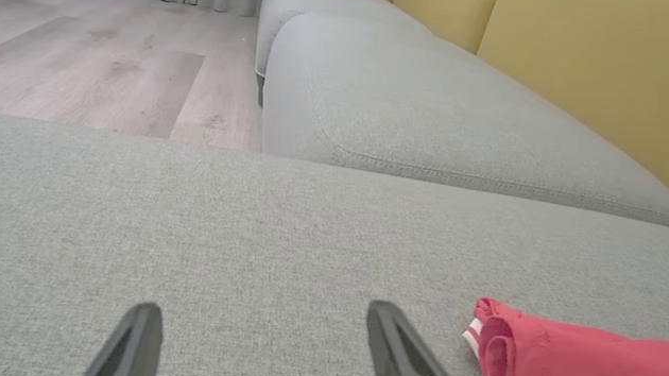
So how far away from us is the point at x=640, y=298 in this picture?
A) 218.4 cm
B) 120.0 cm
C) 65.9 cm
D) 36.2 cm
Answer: D)
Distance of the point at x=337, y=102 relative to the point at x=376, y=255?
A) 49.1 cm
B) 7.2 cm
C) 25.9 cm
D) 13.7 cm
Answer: A)
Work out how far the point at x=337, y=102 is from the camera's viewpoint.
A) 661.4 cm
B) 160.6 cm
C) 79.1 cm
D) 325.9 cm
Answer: C)
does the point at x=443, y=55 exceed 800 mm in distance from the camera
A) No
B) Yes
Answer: B)
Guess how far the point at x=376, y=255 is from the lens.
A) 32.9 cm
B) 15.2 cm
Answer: A)
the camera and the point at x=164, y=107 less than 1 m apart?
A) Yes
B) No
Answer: B)
